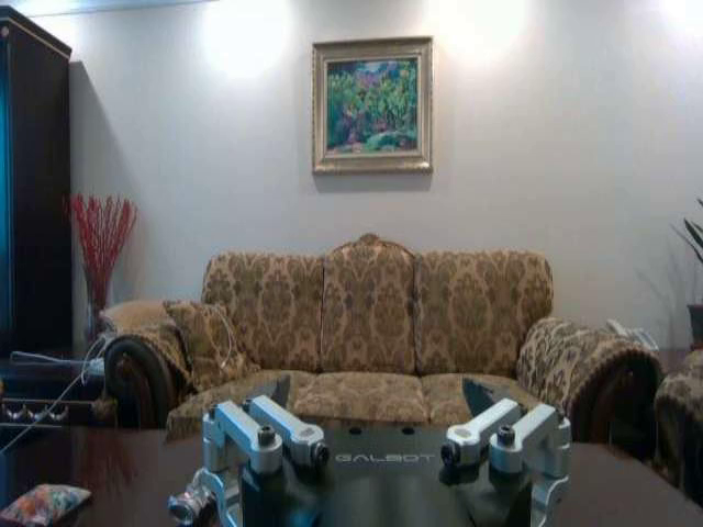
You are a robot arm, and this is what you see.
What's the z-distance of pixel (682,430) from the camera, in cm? 116.8 centimeters.
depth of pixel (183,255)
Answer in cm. 246.4 centimeters.
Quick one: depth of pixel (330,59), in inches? 92.0 inches.
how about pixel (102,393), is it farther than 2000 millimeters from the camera No.
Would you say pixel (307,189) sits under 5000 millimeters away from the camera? Yes.
